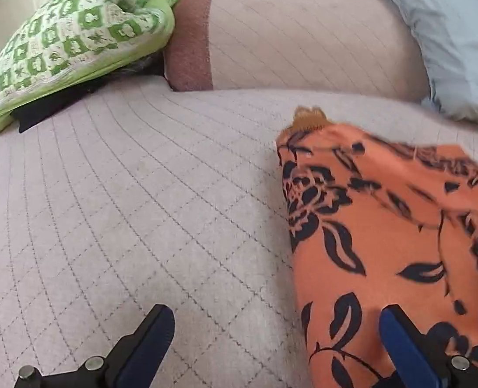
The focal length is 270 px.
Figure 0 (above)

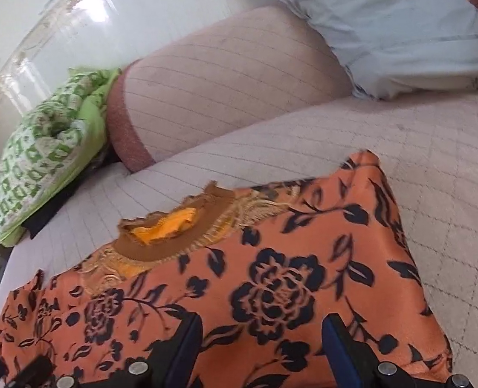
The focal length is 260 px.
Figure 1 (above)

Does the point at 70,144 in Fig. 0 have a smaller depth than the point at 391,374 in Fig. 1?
No.
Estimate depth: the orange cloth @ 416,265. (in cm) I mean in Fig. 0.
12.6 centimetres.
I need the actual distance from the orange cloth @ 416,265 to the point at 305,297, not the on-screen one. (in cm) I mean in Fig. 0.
6.9 centimetres.
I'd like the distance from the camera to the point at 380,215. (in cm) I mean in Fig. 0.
15.9 centimetres.
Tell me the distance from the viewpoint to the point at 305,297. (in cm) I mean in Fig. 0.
13.8 centimetres.
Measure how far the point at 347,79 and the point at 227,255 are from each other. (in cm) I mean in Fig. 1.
39.5 centimetres.
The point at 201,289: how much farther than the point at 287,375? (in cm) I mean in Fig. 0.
5.0 centimetres.
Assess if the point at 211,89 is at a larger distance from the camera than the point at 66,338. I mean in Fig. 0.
Yes.
